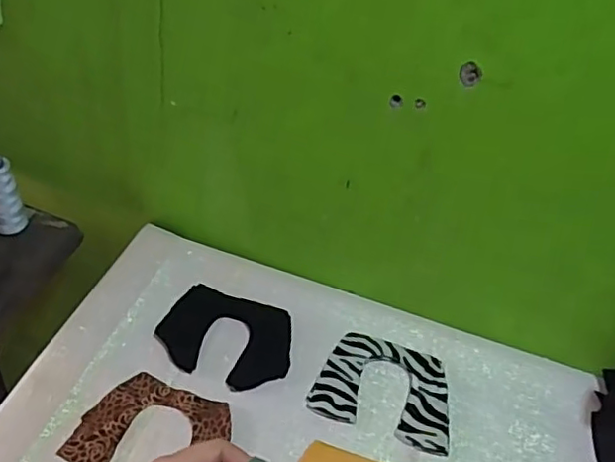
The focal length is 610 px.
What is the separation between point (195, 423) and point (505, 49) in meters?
0.489

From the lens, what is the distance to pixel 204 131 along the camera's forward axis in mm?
741

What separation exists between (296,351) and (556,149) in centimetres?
36.5

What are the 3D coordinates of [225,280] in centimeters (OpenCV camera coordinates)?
(-10.9, 6.5, 80.3)

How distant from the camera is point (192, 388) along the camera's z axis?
684 mm

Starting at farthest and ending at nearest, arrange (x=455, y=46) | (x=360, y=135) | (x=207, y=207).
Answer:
(x=207, y=207)
(x=360, y=135)
(x=455, y=46)

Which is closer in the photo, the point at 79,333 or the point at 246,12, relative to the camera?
the point at 246,12

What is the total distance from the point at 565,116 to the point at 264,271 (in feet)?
1.374

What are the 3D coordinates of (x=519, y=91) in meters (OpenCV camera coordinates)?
(0.203, -0.133, 0.599)

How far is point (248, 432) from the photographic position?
651 millimetres

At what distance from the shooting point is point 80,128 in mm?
803

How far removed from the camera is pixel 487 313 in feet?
2.575

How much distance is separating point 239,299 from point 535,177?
38.0 centimetres

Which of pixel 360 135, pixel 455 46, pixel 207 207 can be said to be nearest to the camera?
pixel 455 46

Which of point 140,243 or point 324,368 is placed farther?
point 140,243

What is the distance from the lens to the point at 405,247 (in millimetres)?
757

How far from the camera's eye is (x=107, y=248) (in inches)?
36.87

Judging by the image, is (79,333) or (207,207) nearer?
(79,333)

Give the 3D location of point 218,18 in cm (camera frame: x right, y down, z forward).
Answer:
(-9.4, -22.3, 64.1)

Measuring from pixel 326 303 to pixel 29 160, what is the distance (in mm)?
483

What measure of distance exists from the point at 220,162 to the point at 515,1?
1.242 ft

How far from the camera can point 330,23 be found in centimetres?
61.2

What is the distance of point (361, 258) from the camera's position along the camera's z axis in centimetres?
79.3
